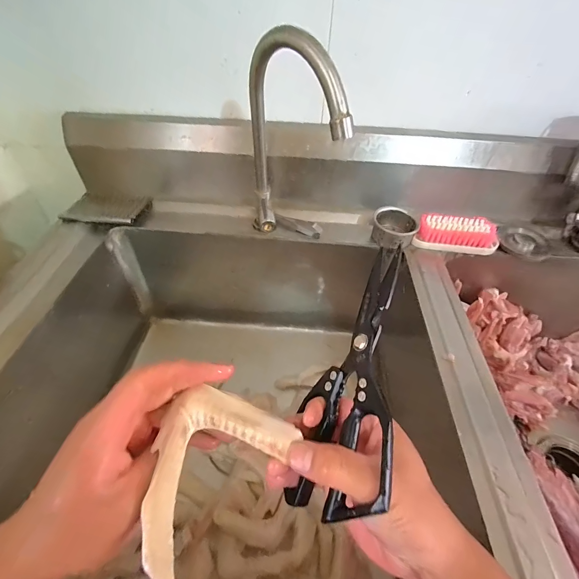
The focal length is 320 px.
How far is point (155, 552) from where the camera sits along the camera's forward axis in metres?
0.187

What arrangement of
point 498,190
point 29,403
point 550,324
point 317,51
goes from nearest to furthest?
point 317,51
point 29,403
point 498,190
point 550,324

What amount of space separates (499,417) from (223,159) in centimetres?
60.6

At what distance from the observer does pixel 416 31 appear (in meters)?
0.461

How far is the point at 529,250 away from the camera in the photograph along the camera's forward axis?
533 mm

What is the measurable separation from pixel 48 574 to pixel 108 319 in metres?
0.420

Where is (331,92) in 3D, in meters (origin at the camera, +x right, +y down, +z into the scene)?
(0.038, -0.180, 0.292)

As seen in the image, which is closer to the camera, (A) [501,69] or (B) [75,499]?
(B) [75,499]

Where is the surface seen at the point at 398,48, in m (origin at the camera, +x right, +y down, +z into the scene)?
(0.161, -0.356, 0.473)

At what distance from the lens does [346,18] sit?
0.438 meters

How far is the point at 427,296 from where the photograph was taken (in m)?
0.457

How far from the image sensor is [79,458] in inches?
7.98

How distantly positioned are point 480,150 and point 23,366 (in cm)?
71.9

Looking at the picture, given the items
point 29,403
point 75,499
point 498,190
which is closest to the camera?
point 75,499

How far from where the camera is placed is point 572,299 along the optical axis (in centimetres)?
61.2

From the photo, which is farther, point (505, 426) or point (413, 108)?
point (413, 108)

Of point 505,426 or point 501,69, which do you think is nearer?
point 505,426

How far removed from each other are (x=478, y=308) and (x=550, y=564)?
0.358 metres

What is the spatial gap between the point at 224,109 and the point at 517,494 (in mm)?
630

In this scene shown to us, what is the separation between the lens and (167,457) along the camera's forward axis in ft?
0.717

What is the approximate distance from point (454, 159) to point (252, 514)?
0.625 m

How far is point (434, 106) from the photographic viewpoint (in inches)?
20.08

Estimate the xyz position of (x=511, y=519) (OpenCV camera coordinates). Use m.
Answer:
(0.191, 0.197, 0.275)
